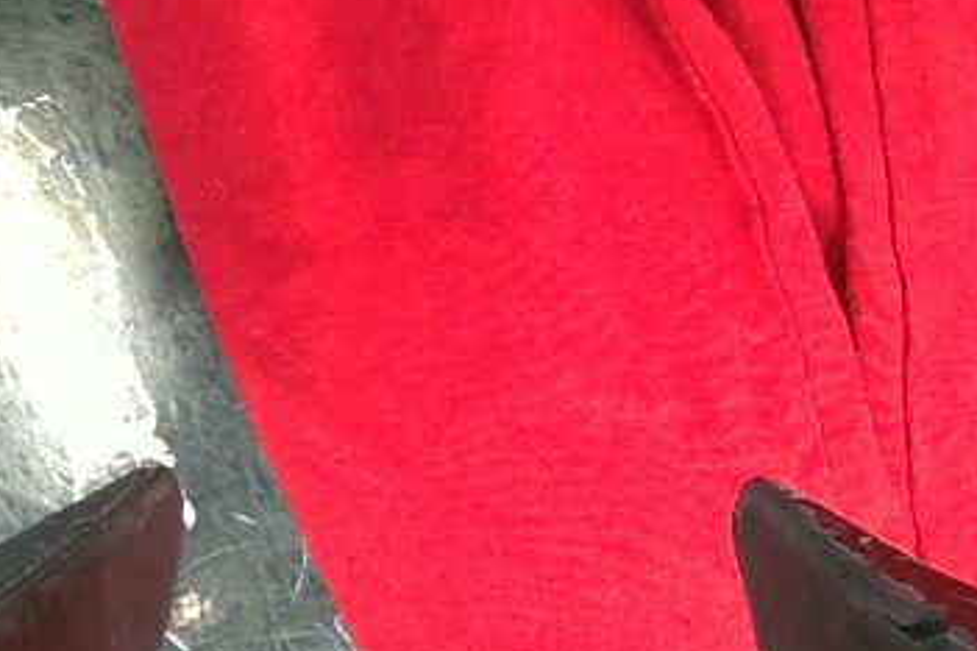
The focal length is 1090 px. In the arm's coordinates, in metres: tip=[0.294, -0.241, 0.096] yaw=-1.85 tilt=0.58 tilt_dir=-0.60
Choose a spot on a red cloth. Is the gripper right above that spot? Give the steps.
Red cloth: pixel (680, 93)
Going straight down, the gripper lands at: (380, 336)
Offset right in the picture ≈ 0.058 m
Offset up in the picture ≈ 0.050 m
Picture right, in the arm's axes = (cos(yaw), sin(yaw)) = (cos(-1.85), sin(-1.85)) = (-0.276, -0.961)
Picture up, in the arm's axes = (-sin(yaw), cos(yaw)) = (0.961, -0.276)
Move = offset right × picture right + offset up × picture up = 0.058 × (-0.276, -0.961) + 0.050 × (0.961, -0.276) = (0.032, -0.070) m
New position = tip + move = (0.294, -0.241) + (0.032, -0.070) = (0.326, -0.311) m
Length of the move = √(0.032² + (-0.070)²) = 0.077 m
Lined up (within 0.02 m)? 0.077 ≥ 0.02, so no
